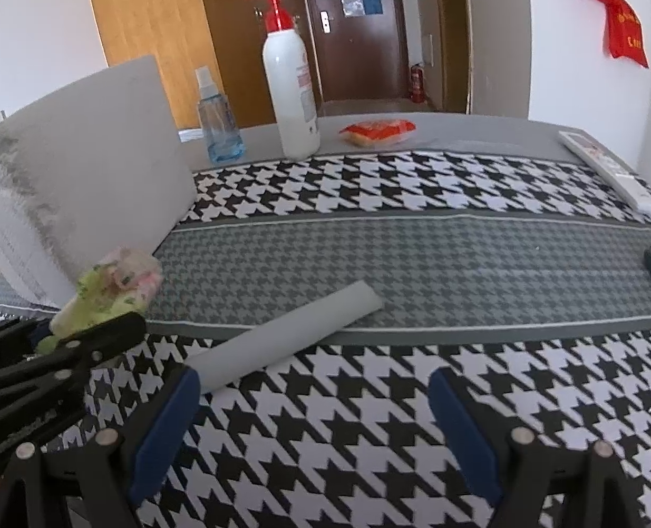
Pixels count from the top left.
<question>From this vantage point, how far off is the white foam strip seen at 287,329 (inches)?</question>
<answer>6.3in.</answer>
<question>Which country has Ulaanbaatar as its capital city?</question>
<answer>Mongolia</answer>
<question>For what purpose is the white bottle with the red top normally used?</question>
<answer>Holding and dispensing a liquid</answer>
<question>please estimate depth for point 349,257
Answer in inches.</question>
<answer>8.3in.</answer>
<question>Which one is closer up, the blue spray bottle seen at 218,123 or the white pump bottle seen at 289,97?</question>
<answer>The white pump bottle.</answer>
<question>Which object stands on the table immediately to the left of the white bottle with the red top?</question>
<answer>A clear blue spray bottle stands to its left.</answer>
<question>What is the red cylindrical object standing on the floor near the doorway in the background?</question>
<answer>It is a fire extinguisher.</answer>
